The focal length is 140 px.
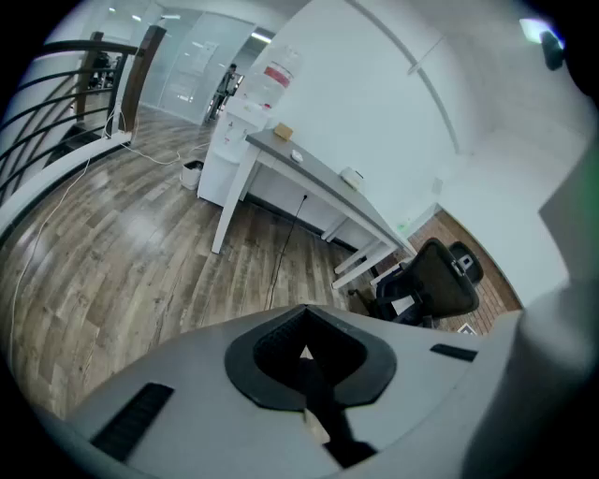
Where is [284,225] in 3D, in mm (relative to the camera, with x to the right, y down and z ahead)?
(-167, -123, 1407)

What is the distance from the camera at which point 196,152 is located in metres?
1.328

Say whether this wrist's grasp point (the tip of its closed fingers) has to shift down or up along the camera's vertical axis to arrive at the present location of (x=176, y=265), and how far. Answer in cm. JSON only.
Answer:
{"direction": "down", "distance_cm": 9.1}

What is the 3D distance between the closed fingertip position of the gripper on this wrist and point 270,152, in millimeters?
525

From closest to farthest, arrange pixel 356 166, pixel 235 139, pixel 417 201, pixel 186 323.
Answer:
pixel 186 323, pixel 235 139, pixel 356 166, pixel 417 201

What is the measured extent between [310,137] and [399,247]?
1.125 meters

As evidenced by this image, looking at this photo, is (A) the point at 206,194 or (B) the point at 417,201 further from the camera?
(B) the point at 417,201

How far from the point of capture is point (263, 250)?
3.429 feet

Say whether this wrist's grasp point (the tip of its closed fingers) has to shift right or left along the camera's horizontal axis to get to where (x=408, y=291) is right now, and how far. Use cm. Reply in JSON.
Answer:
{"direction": "right", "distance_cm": 67.3}

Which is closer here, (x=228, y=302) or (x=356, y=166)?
(x=228, y=302)

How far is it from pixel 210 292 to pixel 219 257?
0.749 feet

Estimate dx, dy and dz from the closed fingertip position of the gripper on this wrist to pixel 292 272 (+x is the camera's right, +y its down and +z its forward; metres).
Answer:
(-0.078, 0.215, 0.960)

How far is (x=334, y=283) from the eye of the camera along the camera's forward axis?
1.211 meters

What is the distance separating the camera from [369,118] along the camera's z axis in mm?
918

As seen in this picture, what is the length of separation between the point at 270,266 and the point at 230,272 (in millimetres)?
287

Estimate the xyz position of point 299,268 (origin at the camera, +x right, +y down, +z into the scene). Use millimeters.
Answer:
(-14, 248, 1150)

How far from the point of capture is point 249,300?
739 millimetres

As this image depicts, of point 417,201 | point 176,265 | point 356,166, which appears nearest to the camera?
point 176,265

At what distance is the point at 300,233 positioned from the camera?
1.478 meters

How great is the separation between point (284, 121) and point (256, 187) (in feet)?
2.047

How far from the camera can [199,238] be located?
787 millimetres

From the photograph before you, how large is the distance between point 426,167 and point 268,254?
1885 mm

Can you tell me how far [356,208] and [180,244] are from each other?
0.996 meters

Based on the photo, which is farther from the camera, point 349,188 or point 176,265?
point 349,188

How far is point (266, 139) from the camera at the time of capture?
0.523 meters

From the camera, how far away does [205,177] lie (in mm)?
888

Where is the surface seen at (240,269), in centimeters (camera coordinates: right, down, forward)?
(-38.4, 19.9, 82.9)
